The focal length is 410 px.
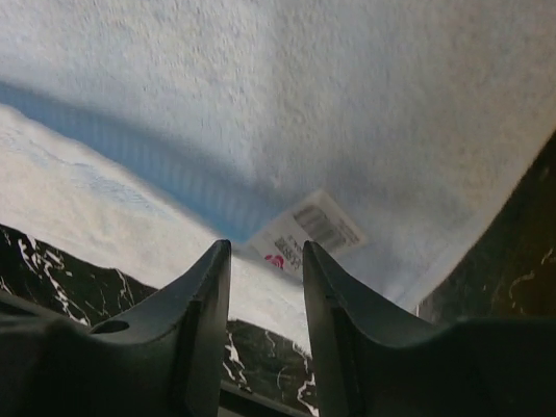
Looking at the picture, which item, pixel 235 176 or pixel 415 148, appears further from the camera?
pixel 235 176

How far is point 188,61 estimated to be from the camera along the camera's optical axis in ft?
0.523

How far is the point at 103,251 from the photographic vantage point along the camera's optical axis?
0.869ft

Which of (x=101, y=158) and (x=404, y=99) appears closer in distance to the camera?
(x=404, y=99)

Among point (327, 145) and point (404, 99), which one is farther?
point (327, 145)

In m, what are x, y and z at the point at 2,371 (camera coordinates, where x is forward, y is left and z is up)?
(0.032, 0.022, -0.013)

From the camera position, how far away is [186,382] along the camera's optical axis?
2.86 inches

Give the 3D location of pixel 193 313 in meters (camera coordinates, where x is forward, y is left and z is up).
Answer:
(0.083, 0.017, -0.021)

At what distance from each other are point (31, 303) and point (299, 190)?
12.44 inches

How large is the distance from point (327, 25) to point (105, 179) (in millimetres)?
145

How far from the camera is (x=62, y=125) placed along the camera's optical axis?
0.688 ft

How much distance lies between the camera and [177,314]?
82 mm

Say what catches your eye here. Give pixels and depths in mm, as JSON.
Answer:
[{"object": "towel", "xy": [298, 68], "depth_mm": 145}]

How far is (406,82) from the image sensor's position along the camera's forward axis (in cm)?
13.3

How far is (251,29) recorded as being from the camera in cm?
14.3

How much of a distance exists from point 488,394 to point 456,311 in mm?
163

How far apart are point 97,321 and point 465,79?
32.1 cm

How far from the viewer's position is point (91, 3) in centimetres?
16.1
